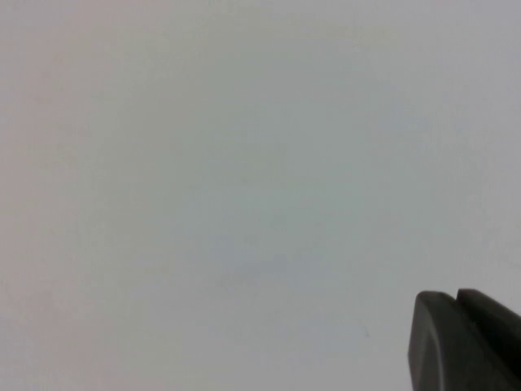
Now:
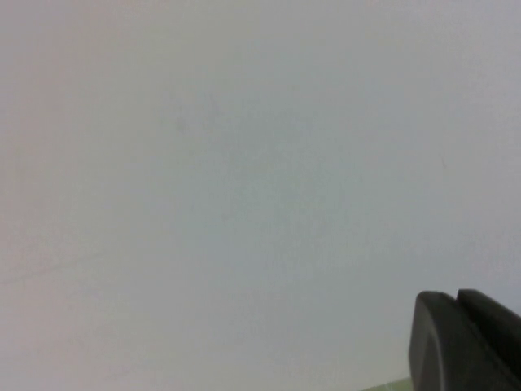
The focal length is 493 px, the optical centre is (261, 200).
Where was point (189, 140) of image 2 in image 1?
[21, 370]
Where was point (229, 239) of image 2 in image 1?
out of view
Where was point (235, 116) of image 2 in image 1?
[89, 327]
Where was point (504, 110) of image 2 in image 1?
[432, 268]
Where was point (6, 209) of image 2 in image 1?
out of view
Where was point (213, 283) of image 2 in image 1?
out of view
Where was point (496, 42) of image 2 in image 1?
[419, 194]
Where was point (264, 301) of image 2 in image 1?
out of view
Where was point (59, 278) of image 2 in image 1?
out of view
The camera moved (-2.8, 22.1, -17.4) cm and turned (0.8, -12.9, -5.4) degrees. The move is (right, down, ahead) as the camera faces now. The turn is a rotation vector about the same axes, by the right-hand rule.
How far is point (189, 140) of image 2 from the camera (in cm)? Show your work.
Match in image 1: (21, 370)
Lens distortion: small
Without the rotation = (21, 370) rotated by (-0.8, 12.9, 5.4) degrees = (132, 347)
Disparity in y = 347 - 140 = 207 px
Pixels from centre = 347 - 200 = 147 px
Depth = (focal length * move down - pixels from centre * move ahead) / disparity = (493 * 22.1 - 147 * (-17.4)) / 207 = (10895.3 - (-2557.8)) / 207 = 13453.1 / 207 = 65.0 cm
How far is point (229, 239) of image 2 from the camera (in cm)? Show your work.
Match in image 1: out of view, so can't triangulate
Estimated depth ~ 68.6 cm
